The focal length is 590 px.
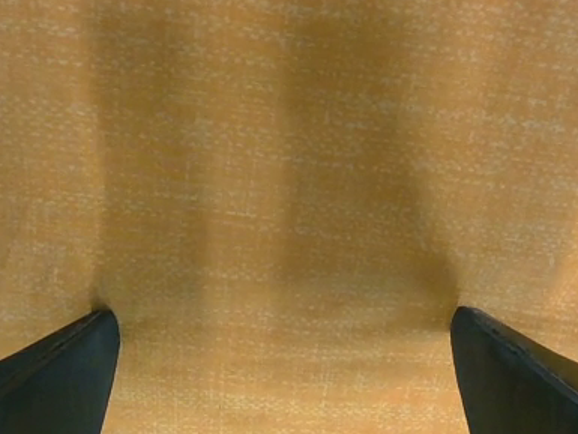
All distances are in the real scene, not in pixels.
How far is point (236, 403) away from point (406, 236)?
6.6 centimetres

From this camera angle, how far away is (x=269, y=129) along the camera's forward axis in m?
0.127

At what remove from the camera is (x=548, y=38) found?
4.82 inches

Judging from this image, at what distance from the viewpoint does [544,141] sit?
13.2 centimetres

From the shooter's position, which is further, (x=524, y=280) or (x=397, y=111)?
(x=524, y=280)

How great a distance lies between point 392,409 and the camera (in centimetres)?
16.5

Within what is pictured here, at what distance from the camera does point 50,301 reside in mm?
141

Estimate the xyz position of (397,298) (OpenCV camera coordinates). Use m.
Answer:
(0.027, 0.021, 0.148)

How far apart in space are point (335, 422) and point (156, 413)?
0.051 metres

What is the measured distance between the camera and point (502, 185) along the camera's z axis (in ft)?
0.446

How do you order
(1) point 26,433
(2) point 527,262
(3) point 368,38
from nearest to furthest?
(1) point 26,433, (3) point 368,38, (2) point 527,262

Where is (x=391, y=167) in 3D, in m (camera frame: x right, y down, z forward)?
(0.023, -0.011, 0.132)

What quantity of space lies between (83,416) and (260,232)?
0.185ft

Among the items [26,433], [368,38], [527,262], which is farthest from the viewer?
[527,262]

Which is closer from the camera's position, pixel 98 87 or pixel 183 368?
pixel 98 87

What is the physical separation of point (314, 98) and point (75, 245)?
6.4 centimetres

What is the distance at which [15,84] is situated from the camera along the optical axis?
119 millimetres

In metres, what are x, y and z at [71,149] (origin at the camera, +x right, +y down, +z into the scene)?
(-0.047, -0.014, 0.125)

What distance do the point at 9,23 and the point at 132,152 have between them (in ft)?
0.111

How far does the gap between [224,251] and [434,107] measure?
0.057m

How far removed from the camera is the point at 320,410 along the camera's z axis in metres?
0.163

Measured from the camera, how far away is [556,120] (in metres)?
0.130
